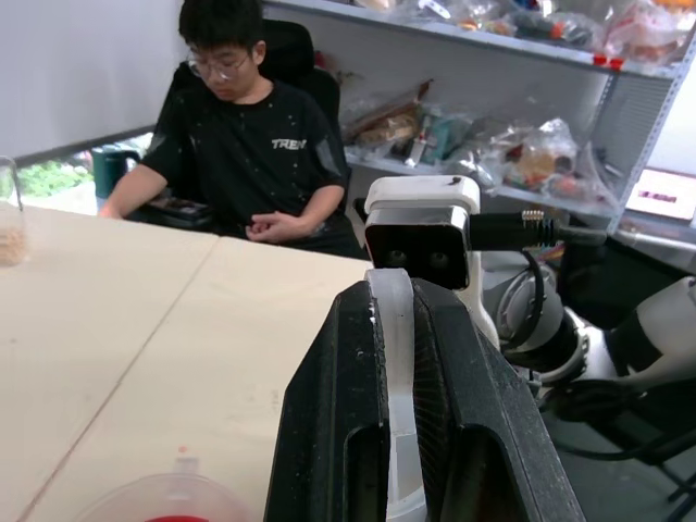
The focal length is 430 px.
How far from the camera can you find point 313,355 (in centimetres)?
7.4

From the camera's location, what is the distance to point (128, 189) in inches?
37.67

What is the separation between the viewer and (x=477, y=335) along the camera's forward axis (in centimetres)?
7.4

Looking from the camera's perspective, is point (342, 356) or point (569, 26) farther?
point (569, 26)

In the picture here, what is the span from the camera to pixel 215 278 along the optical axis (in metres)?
0.578

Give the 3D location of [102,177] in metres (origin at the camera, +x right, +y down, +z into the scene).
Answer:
(-0.782, -0.275, 1.352)

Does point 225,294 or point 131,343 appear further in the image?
point 225,294

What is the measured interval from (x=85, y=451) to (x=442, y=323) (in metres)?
0.357

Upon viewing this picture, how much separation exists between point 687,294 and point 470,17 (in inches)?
50.92

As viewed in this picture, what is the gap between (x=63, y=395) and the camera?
14.38 inches

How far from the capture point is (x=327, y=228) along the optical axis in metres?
1.131

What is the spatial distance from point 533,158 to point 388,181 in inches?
57.83

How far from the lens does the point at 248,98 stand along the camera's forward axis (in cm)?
106.3

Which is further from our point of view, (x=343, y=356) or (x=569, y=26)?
(x=569, y=26)

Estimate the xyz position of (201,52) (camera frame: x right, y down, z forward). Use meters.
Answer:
(-0.331, -0.478, 0.958)

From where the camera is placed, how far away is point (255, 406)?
396 millimetres

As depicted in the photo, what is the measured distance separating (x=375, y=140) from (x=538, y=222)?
143.4cm
